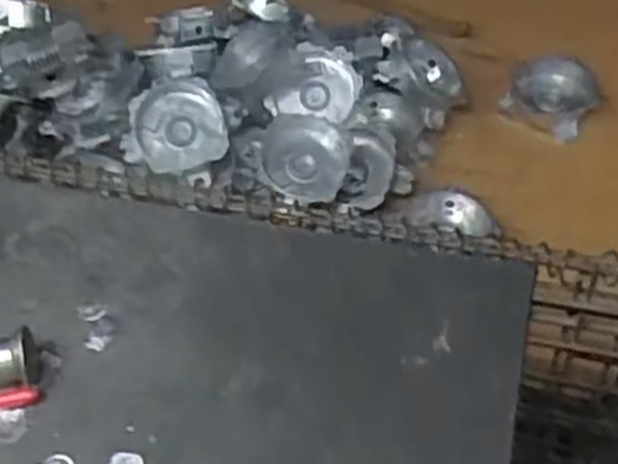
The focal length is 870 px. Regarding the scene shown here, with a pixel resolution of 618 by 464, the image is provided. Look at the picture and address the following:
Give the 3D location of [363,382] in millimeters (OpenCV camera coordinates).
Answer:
(24, 66, 377)

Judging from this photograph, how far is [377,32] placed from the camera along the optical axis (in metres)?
1.39

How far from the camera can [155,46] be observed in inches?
52.45

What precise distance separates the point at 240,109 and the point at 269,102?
0.04 m

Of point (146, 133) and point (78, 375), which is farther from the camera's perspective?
point (146, 133)

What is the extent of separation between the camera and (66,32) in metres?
1.23

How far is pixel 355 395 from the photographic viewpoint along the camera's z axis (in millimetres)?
375

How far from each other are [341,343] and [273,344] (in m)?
0.03

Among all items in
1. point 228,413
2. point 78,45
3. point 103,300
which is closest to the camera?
point 228,413

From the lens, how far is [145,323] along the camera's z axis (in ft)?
1.33

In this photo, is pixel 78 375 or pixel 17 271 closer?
pixel 78 375

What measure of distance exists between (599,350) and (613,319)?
0.116ft

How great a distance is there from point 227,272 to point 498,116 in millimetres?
1007

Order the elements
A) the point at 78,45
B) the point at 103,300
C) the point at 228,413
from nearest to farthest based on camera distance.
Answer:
the point at 228,413
the point at 103,300
the point at 78,45

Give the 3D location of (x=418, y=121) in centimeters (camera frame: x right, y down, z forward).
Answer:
(16.4, -16.4, 131.1)

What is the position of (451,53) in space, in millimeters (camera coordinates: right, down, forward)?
(228, -283, 1397)

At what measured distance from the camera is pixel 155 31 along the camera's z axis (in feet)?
4.39

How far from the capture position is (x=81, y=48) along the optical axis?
1.21 meters

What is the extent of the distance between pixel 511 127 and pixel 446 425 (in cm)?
103.7

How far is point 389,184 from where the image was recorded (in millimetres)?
1237

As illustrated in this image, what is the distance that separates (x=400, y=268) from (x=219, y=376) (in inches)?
3.93

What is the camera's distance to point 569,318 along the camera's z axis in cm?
80.6

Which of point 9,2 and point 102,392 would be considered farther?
point 9,2
